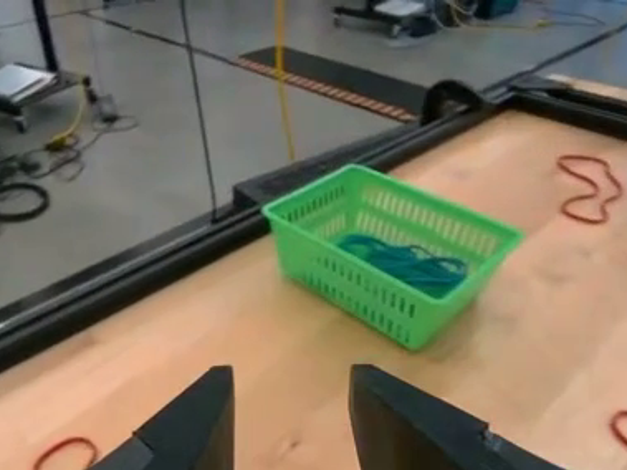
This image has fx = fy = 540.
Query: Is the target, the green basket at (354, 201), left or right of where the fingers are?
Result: Right
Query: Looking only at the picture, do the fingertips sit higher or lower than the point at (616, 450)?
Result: Higher
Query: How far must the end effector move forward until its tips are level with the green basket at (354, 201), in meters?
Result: 0.361 m
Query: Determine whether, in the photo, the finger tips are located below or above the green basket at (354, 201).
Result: Below
